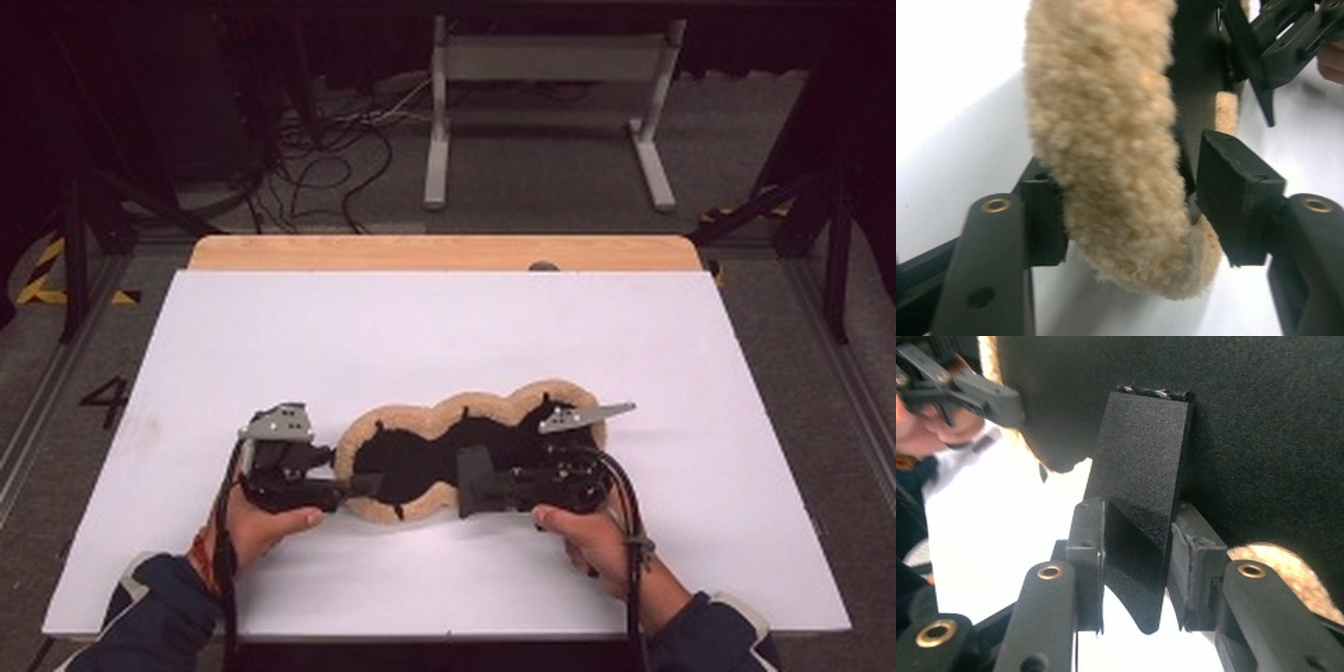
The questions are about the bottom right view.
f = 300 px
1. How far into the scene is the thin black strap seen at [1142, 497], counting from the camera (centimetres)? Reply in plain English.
The depth is 9.7 cm.
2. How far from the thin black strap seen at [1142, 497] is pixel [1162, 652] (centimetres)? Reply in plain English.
Somewhere around 6.2 cm.
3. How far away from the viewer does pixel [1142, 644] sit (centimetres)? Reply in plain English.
It's about 12.2 cm away.
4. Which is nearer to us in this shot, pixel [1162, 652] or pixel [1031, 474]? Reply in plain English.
That would be pixel [1162, 652].
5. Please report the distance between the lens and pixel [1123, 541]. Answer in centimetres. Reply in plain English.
Approximately 9.9 cm.
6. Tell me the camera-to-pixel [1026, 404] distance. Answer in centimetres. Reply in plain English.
That's 18.0 cm.
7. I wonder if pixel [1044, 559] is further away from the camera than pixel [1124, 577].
Yes
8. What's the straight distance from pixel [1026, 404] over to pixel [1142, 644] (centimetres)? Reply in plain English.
Close to 14.5 cm.
